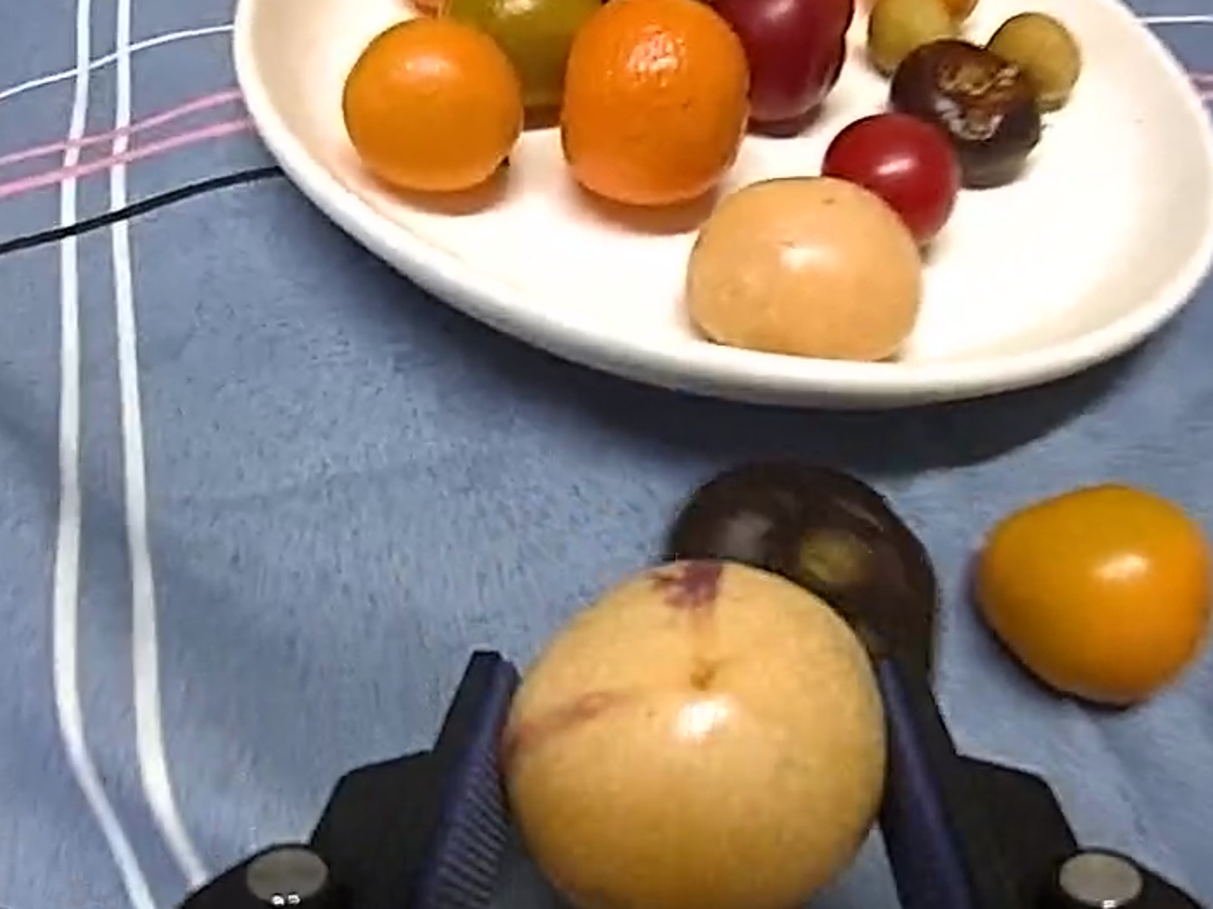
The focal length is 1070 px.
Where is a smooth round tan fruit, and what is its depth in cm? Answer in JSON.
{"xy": [695, 762], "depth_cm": 9.6}
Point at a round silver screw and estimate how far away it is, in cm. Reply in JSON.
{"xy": [1098, 878], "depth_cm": 7.6}
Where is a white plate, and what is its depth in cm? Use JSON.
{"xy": [1141, 279], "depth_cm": 22.3}
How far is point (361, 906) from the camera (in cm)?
7.7
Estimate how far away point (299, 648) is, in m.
0.161
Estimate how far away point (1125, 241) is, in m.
0.247
